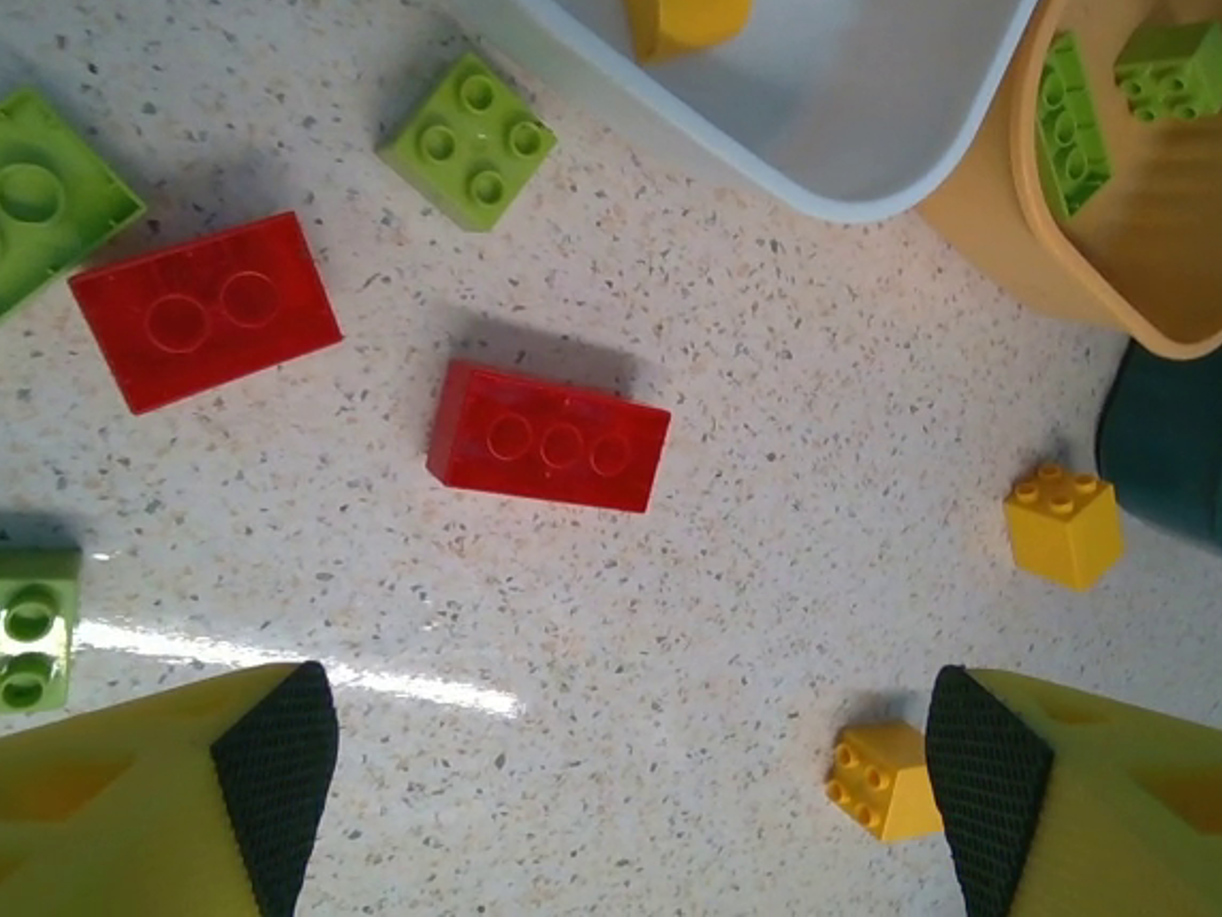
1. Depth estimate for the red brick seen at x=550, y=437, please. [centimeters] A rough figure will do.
23 centimeters
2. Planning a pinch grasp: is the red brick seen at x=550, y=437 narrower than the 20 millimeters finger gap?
no
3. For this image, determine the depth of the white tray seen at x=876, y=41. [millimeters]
261 millimeters
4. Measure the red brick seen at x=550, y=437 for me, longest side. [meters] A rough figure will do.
0.07 meters
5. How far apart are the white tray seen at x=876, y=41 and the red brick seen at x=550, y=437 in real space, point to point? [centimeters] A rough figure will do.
16 centimeters
